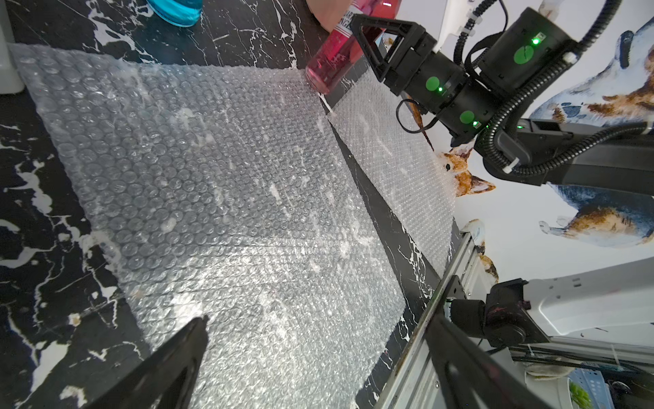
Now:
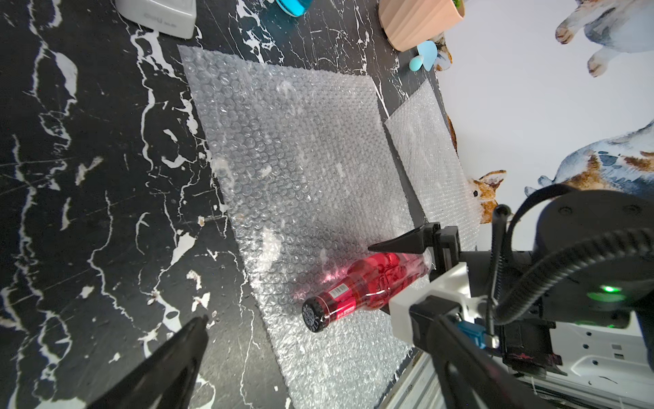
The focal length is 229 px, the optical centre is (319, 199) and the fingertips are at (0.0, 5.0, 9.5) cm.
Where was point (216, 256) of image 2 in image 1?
[105, 355]
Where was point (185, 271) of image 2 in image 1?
[56, 391]
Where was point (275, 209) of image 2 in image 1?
[188, 266]
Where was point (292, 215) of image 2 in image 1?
[214, 265]
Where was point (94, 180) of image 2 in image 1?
out of view
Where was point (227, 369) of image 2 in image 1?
out of view
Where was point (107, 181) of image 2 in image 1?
out of view
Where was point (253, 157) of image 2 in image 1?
[146, 216]
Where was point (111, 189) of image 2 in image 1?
out of view
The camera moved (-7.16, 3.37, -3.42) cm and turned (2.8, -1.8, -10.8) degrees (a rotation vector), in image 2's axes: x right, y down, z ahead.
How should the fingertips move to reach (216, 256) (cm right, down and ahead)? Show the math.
Same point in image 1: (105, 355)
Lens distortion: small
With the camera's turn undone = (105, 355) rotated by (-2.8, 1.8, 10.8) degrees = (86, 324)
Parallax in x = 86 - 216 = -130 px
Pixels from centre = 86 - 319 = -233 px
Depth = (focal length * move right - pixels from centre * move ahead) / parallax = (229 * (-7.16) - (-233) * (-3.42)) / (-130) = (-1639.64 - 796.86) / (-130) = -2436.5 / (-130) = 18.7 cm
Right of the camera ~ -8.4 cm
Down from the camera ~ 4.4 cm
Offset = (right, down, depth) - fingertips = (-8.4, 4.4, 18.7) - (0.0, 5.0, 9.5) = (-8.4, -0.6, 9.2) cm
Between the fingers? no
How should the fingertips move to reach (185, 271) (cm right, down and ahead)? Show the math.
Same point in image 1: (56, 391)
Lens distortion: small
With the camera's turn undone = (56, 391) rotated by (-2.8, 1.8, 10.8) degrees = (31, 350)
Parallax in x = 31 - 185 = -154 px
Pixels from centre = 31 - 319 = -288 px
Depth = (focal length * move right - pixels from centre * move ahead) / parallax = (229 * (-7.16) - (-288) * (-3.42)) / (-154) = (-1639.64 - 984.96) / (-154) = -2624.6 / (-154) = 17.0 cm
Right of the camera ~ -10.0 cm
Down from the camera ~ 5.0 cm
Offset = (right, down, depth) - fingertips = (-10.0, 5.0, 17.0) - (0.0, 5.0, 9.5) = (-10.0, 0.0, 7.5) cm
Between the fingers? no
